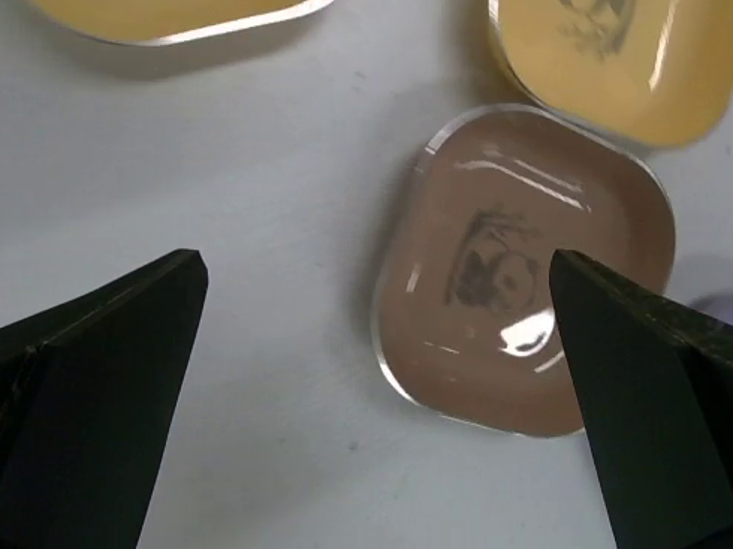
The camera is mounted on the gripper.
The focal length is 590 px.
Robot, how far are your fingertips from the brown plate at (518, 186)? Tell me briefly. From the fingertips, the distance to the brown plate at (518, 186) comes to 15.7 centimetres.
